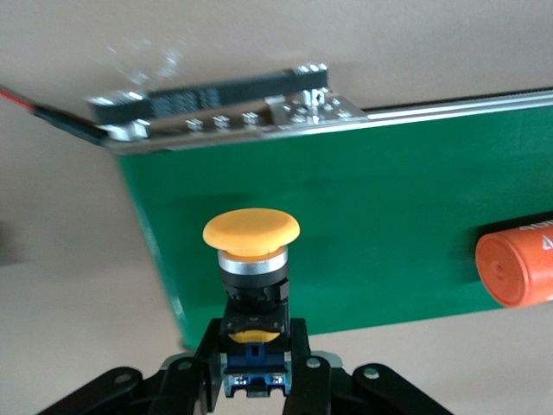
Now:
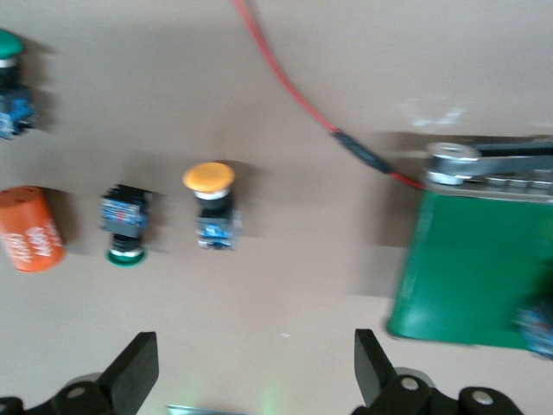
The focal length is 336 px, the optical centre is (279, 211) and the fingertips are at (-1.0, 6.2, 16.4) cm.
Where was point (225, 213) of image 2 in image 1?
out of view
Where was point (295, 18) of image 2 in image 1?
out of view
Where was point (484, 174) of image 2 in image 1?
[167, 117]
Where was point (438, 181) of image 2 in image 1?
[119, 138]
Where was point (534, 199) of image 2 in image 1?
[240, 137]
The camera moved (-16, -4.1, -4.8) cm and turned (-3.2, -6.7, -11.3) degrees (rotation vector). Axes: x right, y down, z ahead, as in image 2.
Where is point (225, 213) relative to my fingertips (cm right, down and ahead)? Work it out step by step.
Same point in image 1: out of view, so can't triangulate
Depth by eye ≈ 29.7 cm
Right of the camera = (x - centre x) × depth / focal length = (225 - 279) × 29.7 / 336 = -4.8 cm
Down from the camera = (y - centre y) × depth / focal length = (213 - 211) × 29.7 / 336 = 0.2 cm
From the fingertips = (right, down, depth) - fingertips = (-4.8, 0.2, 29.7) - (-1.0, 6.2, 16.4) = (-3.8, -6.0, 13.3) cm
Between the fingers? no
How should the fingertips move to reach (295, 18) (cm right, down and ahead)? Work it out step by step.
Same point in image 1: out of view, so can't triangulate
Depth by eye ≈ 23.7 cm
Right of the camera = (x - centre x) × depth / focal length = (295 - 279) × 23.7 / 336 = 1.1 cm
Down from the camera = (y - centre y) × depth / focal length = (18 - 211) × 23.7 / 336 = -13.6 cm
From the fingertips = (right, down, depth) - fingertips = (1.1, -13.6, 23.7) - (-1.0, 6.2, 16.4) = (2.1, -19.8, 7.3) cm
Between the fingers? no
